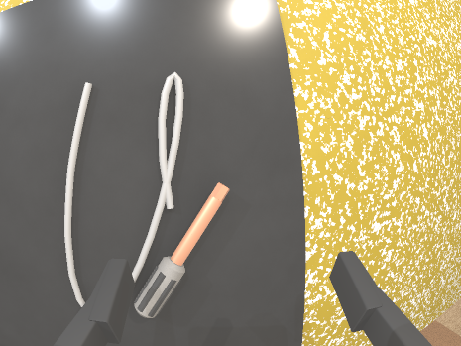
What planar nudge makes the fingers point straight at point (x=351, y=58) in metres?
0.116 to the right, 0.098 up
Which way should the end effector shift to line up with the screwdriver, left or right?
left
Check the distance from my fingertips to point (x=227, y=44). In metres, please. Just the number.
0.152
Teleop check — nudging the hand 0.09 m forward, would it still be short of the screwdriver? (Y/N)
N
